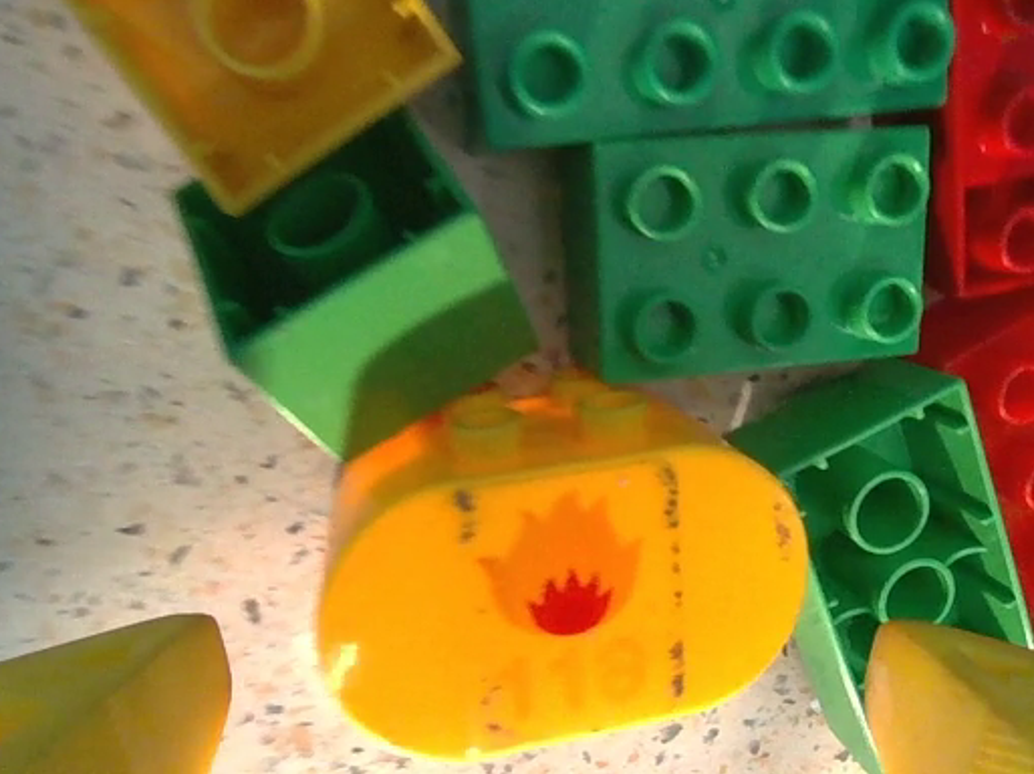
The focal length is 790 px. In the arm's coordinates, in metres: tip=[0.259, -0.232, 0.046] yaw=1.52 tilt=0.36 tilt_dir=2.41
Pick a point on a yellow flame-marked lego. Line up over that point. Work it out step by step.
Yellow flame-marked lego: at (559, 567)
Going straight down, the gripper lands at: (537, 645)
Offset right in the picture ≈ 0.002 m
Offset up in the picture ≈ 0.010 m
Picture right, in the arm's axes = (cos(yaw), sin(yaw)) = (cos(1.52), sin(1.52)) = (0.051, 0.999)
Picture up, in the arm's axes = (-sin(yaw), cos(yaw)) = (-0.999, 0.051)
Move = offset right · picture right + offset up · picture up = 0.002 · (0.051, 0.999) + 0.010 · (-0.999, 0.051) = (-0.010, 0.003) m
Target = tip + move = (0.259, -0.232) + (-0.010, 0.003) = (0.249, -0.229) m
Length of the move = √((-0.010)² + 0.003²) = 0.010 m
Lined up before the move (within 0.02 m)? 0.010 < 0.02, so yes
